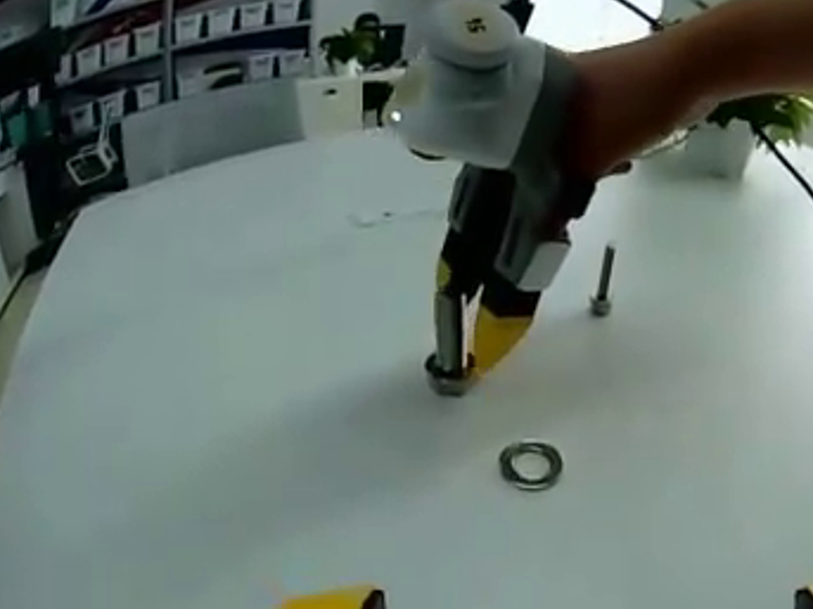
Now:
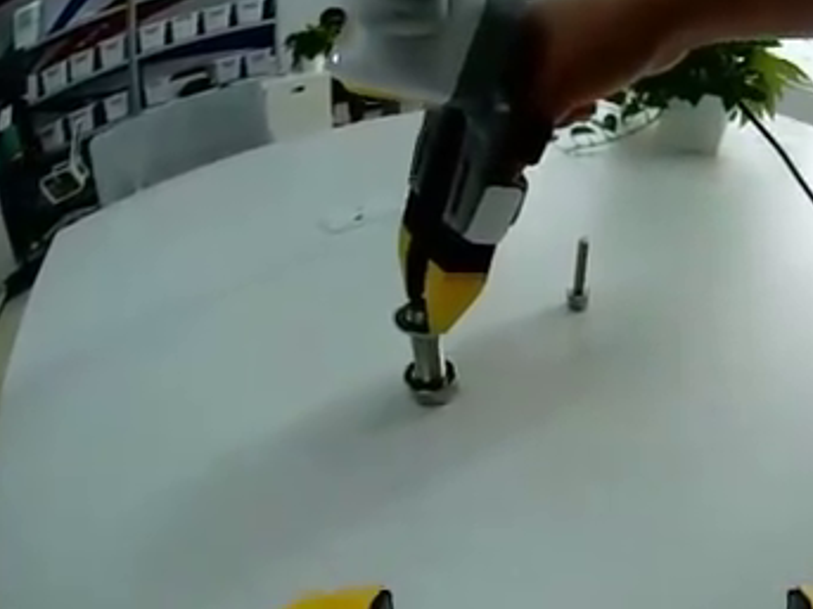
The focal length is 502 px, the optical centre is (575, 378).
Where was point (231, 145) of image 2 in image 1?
[261, 139]
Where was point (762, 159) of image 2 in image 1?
[785, 187]
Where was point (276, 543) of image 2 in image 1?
[282, 516]
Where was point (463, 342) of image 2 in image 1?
hidden
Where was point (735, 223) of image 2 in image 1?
[758, 244]
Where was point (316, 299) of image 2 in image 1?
[340, 288]
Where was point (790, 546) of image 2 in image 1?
[802, 553]
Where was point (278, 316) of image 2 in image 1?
[301, 301]
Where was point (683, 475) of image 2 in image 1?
[698, 477]
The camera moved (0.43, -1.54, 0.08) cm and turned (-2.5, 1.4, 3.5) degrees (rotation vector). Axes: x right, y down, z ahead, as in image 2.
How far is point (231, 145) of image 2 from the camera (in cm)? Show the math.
Same point in image 1: (261, 139)
Lens distortion: too large to triangulate
Estimated depth ≈ 82.5 cm
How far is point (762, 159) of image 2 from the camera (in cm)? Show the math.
Same point in image 1: (785, 187)
Lens distortion: too large to triangulate
Estimated depth ≈ 96.8 cm
